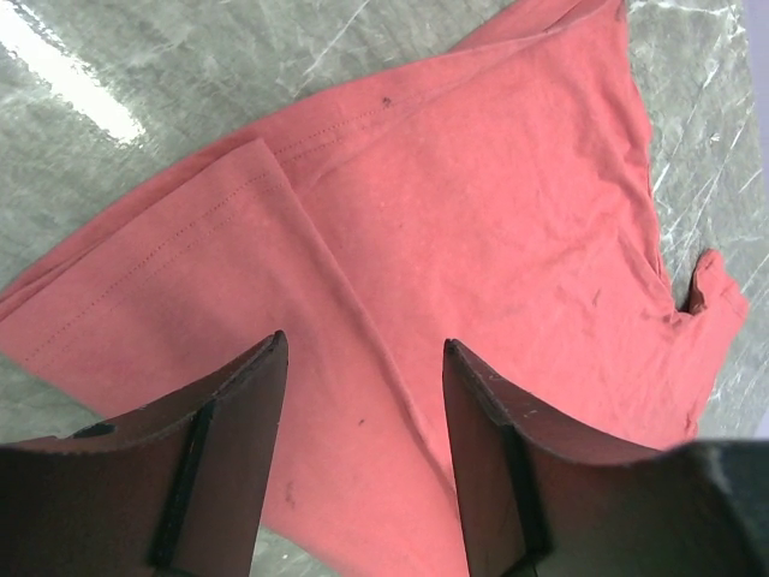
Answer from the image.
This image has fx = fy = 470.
<question>The gripper needs to line up with the red cloth @ (460, 195); what side-to-side move does that take? (Unit: inches)</question>
<answer>Right: 1.9 inches</answer>
<question>Along the approach direction, how far must the gripper still advance to reach the red cloth @ (460, 195)? (Unit: inches)</question>
<answer>5.4 inches</answer>
